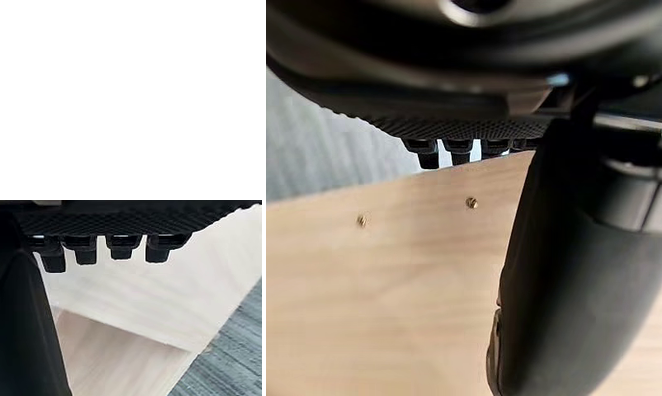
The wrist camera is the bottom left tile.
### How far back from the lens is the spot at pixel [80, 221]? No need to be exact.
About 0.08 m.

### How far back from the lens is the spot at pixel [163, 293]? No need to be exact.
About 0.39 m.

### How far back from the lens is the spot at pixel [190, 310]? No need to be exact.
About 0.48 m.

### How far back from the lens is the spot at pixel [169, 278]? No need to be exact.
About 0.38 m.

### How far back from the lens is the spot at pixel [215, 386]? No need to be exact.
About 0.61 m.

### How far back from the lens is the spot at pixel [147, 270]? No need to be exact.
About 0.34 m.

